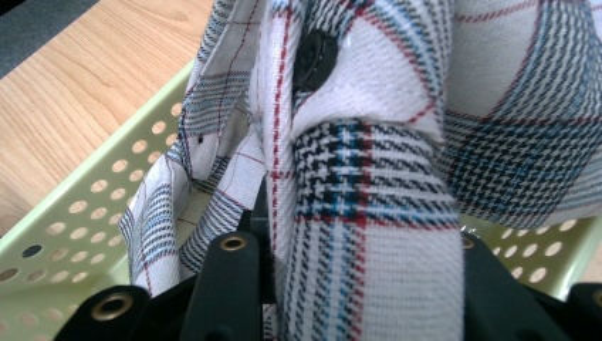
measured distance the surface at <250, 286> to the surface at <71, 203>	15 cm
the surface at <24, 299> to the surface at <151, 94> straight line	17 cm
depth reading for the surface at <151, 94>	27 cm
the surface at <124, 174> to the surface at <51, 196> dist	4 cm
